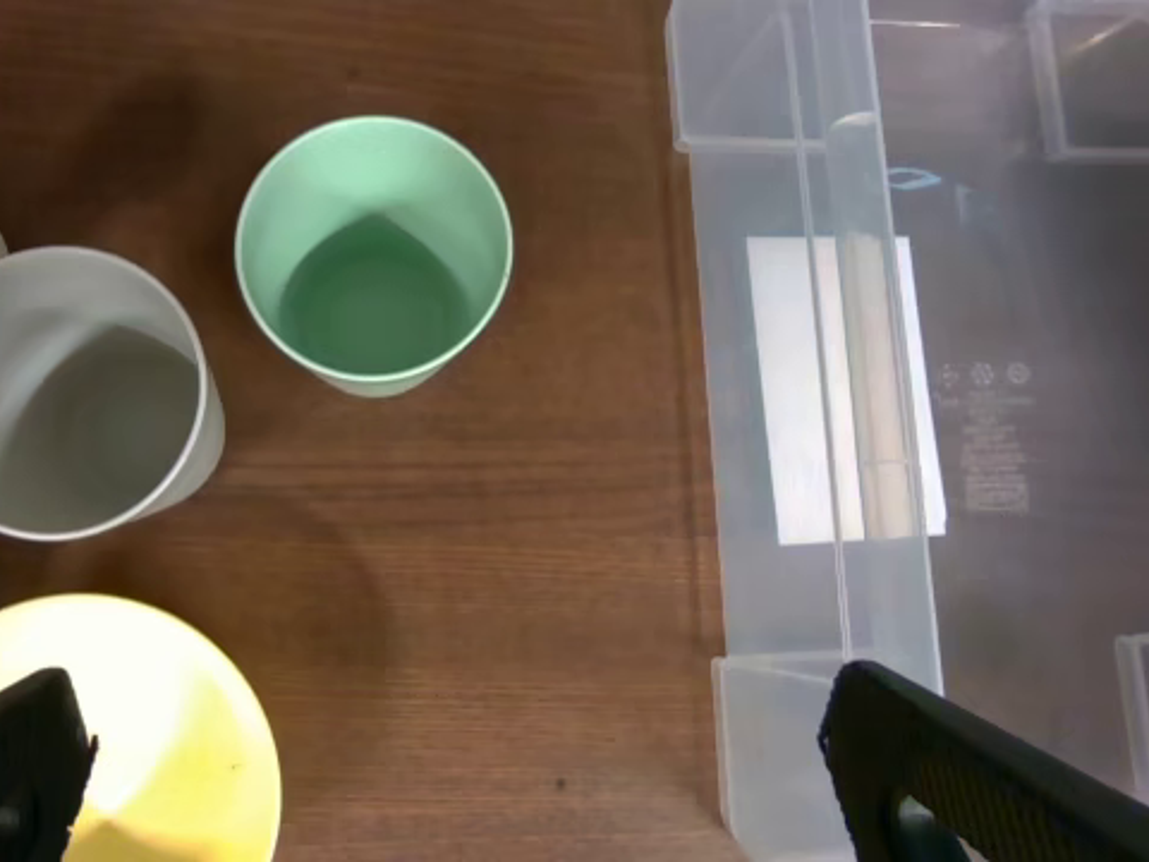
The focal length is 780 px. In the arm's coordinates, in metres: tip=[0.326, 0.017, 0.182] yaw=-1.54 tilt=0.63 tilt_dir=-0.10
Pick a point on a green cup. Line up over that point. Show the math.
Green cup: at (374, 250)
Spot straight below the gripper: (411, 610)
Gap right in the image ≈ -0.017 m
Gap up in the image ≈ 0.134 m
Image right, in the arm's axes = (cos(yaw), sin(yaw)) = (cos(-1.54), sin(-1.54)) = (0.031, -1.000)
Image up, in the arm's axes = (-sin(yaw), cos(yaw)) = (1.000, 0.031)
Move = gap right × image right + gap up × image up = -0.017 × (0.031, -1.000) + 0.134 × (1.000, 0.031) = (0.133, 0.021) m
New position = tip + move = (0.326, 0.017) + (0.133, 0.021) = (0.459, 0.038) m
Length of the move = √(0.133² + 0.021²) = 0.135 m
Already lined up (within 0.02 m)? 0.135 ≥ 0.02, so no
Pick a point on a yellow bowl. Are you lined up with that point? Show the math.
Yellow bowl: at (183, 793)
Spot straight below the gripper: (411, 610)
Gap right in the image ≈ -0.078 m
Gap up in the image ≈ -0.063 m
Image right, in the arm's axes = (cos(yaw), sin(yaw)) = (cos(-1.54), sin(-1.54)) = (0.031, -1.000)
Image up, in the arm's axes = (-sin(yaw), cos(yaw)) = (1.000, 0.031)
Move = gap right × image right + gap up × image up = -0.078 × (0.031, -1.000) + (-0.063) × (1.000, 0.031) = (-0.065, 0.076) m
New position = tip + move = (0.326, 0.017) + (-0.065, 0.076) = (0.261, 0.093) m
Length of the move = √((-0.065)² + 0.076²) = 0.100 m
Lined up (within 0.02 m)? 0.100 ≥ 0.02, so no
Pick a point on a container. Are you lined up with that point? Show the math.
Container: at (958, 192)
Spot straight below the gripper: (411, 610)
Gap right in the image ≈ 0.231 m
Gap up in the image ≈ 0.176 m
Image right, in the arm's axes = (cos(yaw), sin(yaw)) = (cos(-1.54), sin(-1.54)) = (0.031, -1.000)
Image up, in the arm's axes = (-sin(yaw), cos(yaw)) = (1.000, 0.031)
Move = gap right × image right + gap up × image up = 0.231 × (0.031, -1.000) + 0.176 × (1.000, 0.031) = (0.183, -0.226) m
New position = tip + move = (0.326, 0.017) + (0.183, -0.226) = (0.509, -0.209) m
Length of the move = √(0.183² + (-0.226)²) = 0.291 m
Lined up (within 0.02 m)? 0.291 ≥ 0.02, so no
